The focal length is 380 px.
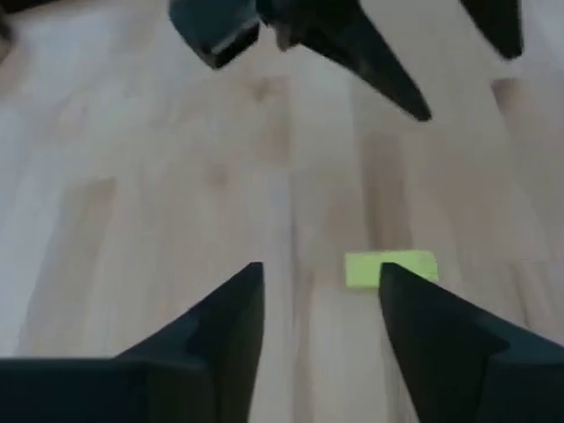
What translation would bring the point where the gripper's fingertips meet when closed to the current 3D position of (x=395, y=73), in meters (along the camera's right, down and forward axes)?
(0.037, -0.080, 0.054)

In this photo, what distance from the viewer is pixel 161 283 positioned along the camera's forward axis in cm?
24.7

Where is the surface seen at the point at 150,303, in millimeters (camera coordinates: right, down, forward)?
(-83, 59, 242)

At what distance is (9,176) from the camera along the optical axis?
337 millimetres

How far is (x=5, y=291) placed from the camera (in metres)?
0.276

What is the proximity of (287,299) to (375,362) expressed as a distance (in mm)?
59

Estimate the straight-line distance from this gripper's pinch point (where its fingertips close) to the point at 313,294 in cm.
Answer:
11.3

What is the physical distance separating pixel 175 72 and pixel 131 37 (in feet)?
0.301

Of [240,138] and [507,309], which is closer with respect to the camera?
[507,309]

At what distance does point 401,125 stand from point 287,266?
125 millimetres

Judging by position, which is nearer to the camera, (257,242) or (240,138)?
(257,242)

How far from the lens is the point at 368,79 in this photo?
0.559 ft

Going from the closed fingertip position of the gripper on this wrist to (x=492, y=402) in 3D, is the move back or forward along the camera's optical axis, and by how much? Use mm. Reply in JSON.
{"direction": "back", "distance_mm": 53}

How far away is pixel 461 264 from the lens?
20.6 cm

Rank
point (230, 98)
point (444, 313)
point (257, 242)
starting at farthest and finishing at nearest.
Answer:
point (230, 98) → point (257, 242) → point (444, 313)

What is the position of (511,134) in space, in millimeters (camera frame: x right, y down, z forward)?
(145, -49, 236)

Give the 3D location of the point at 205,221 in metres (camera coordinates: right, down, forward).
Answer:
(-0.053, 0.007, 0.262)

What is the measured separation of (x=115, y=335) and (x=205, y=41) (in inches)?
7.31

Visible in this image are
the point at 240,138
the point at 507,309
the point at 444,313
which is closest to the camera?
the point at 444,313

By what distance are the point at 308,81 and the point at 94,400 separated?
29.4cm

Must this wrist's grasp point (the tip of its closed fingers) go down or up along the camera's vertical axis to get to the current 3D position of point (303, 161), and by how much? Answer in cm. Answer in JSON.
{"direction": "up", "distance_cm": 5.5}

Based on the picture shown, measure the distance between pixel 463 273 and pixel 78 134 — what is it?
32.8cm

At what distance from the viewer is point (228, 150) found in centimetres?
28.7

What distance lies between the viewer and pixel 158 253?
259mm

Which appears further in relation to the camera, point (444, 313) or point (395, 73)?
point (395, 73)

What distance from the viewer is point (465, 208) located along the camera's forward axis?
0.723ft

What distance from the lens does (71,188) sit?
0.310 metres
